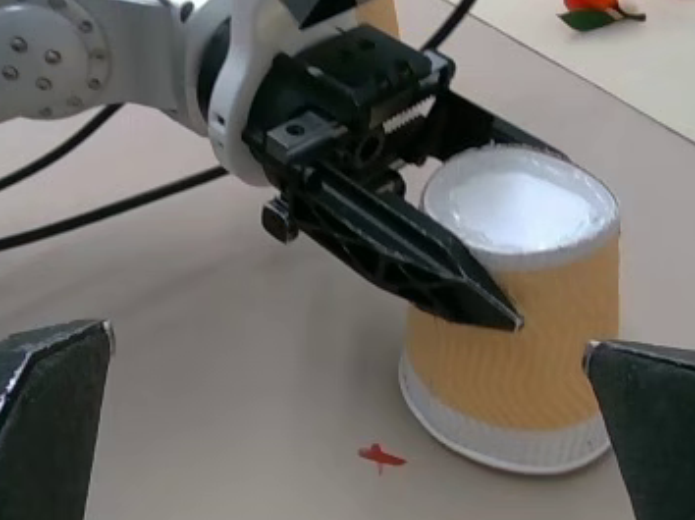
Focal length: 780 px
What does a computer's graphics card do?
It processes and produces the images shown on the screen.
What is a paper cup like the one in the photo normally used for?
It is normally used for holding drinks.
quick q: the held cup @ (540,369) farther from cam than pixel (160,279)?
nope
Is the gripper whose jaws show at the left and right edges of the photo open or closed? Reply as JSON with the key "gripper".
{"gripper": "open"}
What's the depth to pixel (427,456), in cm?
26.2 centimeters
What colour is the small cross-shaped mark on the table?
Red
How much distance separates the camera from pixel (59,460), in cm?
7.7 centimeters
